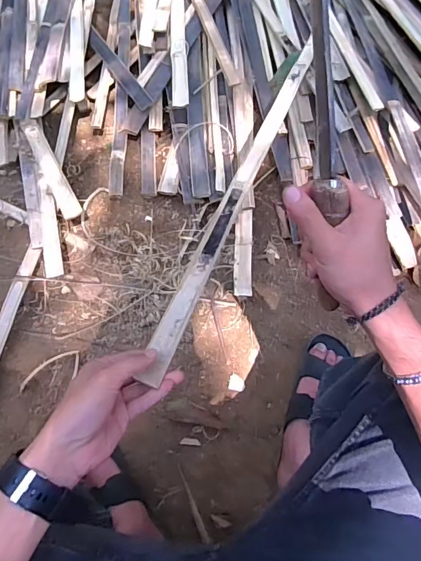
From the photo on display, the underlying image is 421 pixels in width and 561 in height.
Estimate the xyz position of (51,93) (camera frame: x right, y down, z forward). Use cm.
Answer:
(-37.1, -43.9, 92.5)

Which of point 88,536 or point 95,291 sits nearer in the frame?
point 88,536

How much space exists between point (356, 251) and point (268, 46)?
0.774 meters

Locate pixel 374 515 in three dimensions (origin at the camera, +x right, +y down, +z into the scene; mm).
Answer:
(157, 219, 430)

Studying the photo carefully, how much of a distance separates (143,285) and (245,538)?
43.7 cm

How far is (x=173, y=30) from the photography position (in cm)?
90.6

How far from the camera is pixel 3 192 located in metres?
0.869

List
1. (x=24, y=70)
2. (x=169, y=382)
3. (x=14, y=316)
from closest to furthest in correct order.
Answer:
(x=169, y=382), (x=14, y=316), (x=24, y=70)

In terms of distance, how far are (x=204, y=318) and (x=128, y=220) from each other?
9.91 inches

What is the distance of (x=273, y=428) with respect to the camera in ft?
2.541

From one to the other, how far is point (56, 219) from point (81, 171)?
15.6 centimetres

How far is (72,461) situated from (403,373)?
11.08 inches

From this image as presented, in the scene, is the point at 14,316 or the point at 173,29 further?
the point at 173,29

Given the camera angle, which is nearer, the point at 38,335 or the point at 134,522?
the point at 134,522

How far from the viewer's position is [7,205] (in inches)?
33.75

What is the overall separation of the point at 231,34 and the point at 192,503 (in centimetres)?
98.6

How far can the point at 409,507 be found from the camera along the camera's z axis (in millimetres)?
410

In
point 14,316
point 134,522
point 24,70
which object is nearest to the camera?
point 134,522

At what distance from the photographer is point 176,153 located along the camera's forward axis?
2.786 feet

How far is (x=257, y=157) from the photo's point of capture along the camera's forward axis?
2.066ft

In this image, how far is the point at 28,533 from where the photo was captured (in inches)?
14.26

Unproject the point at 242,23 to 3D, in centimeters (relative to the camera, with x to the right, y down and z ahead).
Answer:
(7.7, -62.1, 91.4)

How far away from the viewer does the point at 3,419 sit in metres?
0.762
